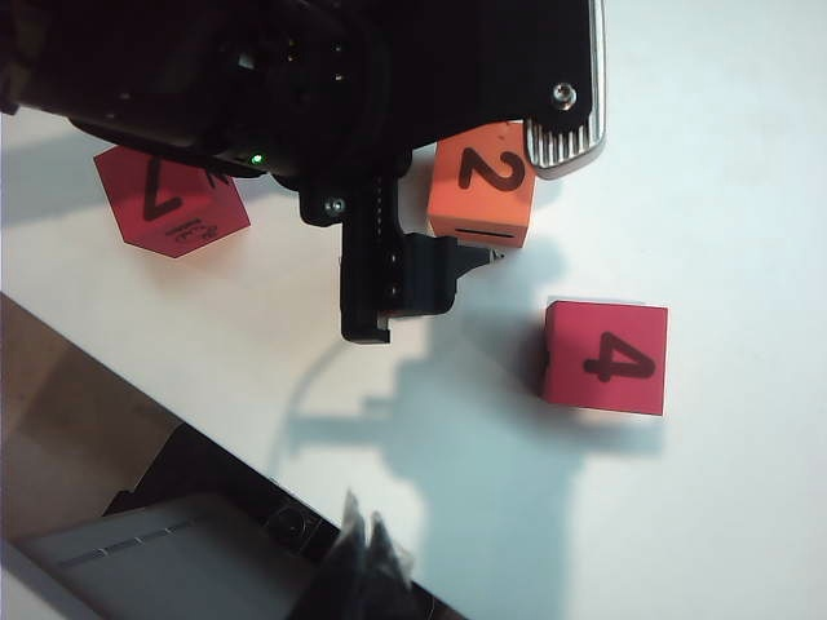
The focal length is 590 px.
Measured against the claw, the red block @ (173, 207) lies left.
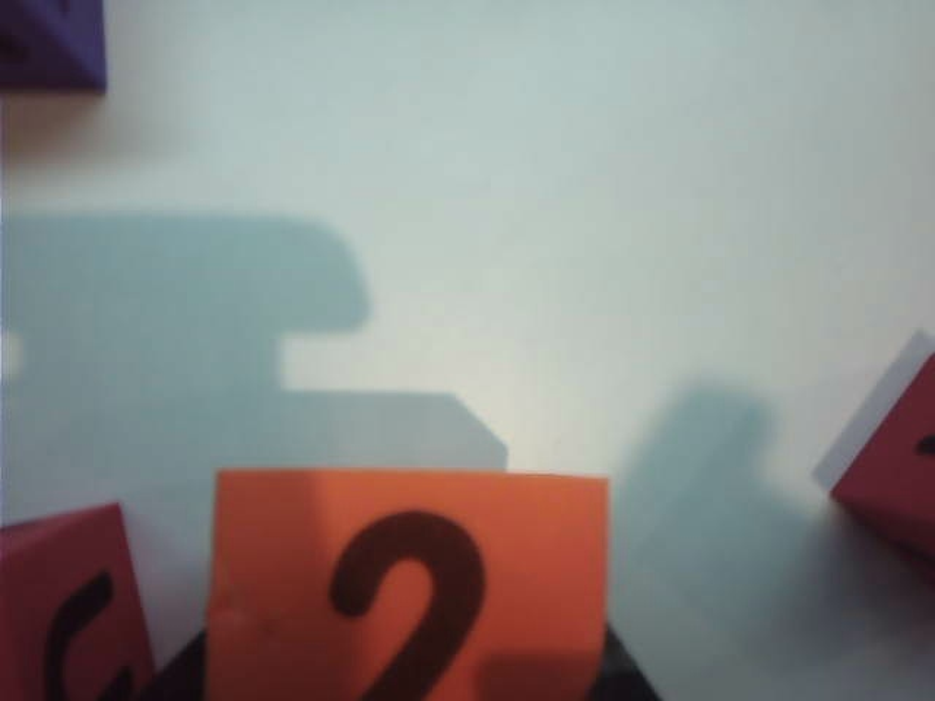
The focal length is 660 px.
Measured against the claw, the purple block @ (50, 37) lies left.
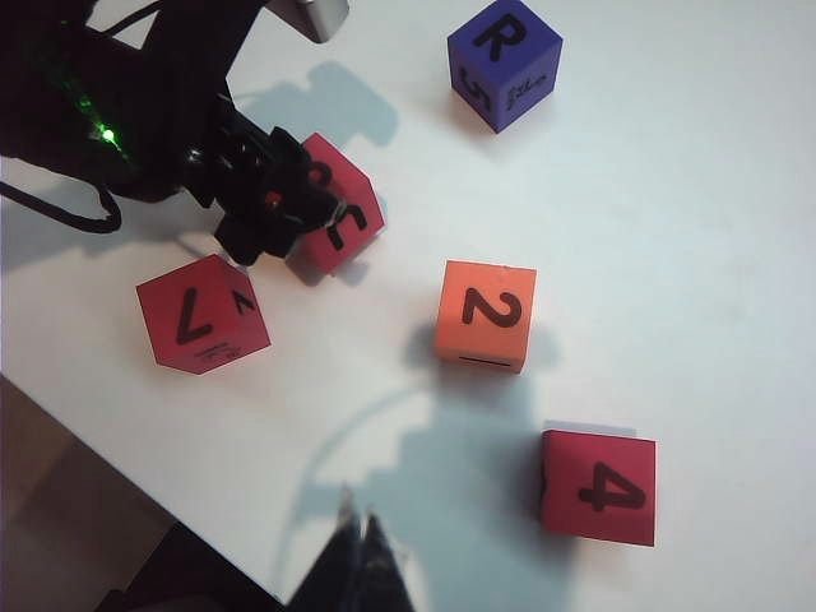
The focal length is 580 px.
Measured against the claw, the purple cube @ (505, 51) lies right.
